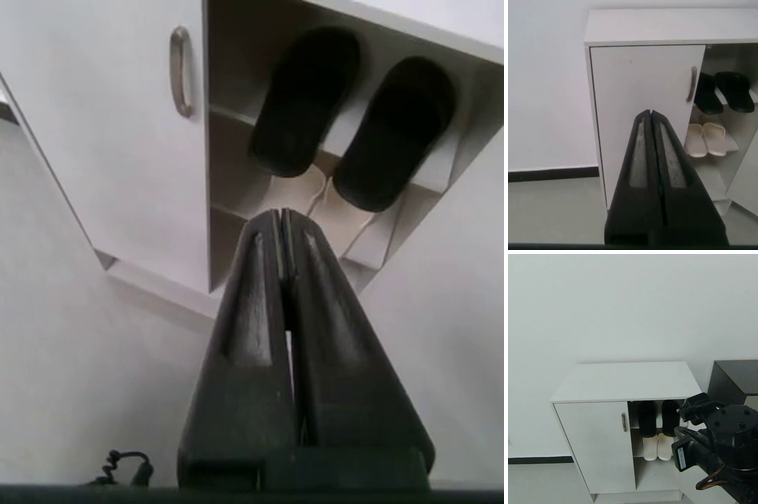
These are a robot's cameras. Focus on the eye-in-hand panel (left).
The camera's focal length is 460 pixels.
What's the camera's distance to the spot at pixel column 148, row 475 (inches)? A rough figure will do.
about 37in
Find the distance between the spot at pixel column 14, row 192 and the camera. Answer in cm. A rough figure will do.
about 118cm
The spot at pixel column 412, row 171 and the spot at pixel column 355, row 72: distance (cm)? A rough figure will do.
about 15cm
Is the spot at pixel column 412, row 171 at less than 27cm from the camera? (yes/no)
no
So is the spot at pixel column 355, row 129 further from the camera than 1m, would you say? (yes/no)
no
